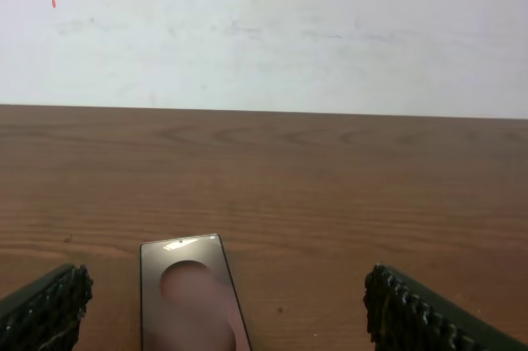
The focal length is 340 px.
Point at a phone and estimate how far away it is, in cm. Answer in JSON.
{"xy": [192, 321], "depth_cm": 26.2}
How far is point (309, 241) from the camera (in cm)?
34.6
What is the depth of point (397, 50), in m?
0.592
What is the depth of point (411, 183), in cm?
45.2
